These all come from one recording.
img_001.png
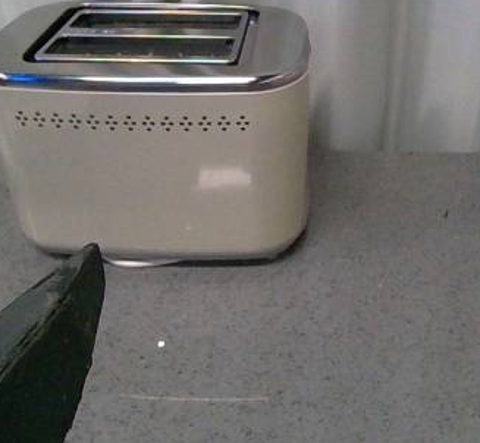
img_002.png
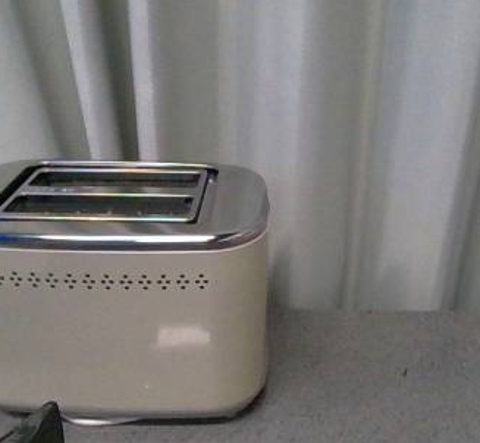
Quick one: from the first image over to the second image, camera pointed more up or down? Up.
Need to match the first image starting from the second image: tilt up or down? Down.
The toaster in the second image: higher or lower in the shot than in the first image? Lower.
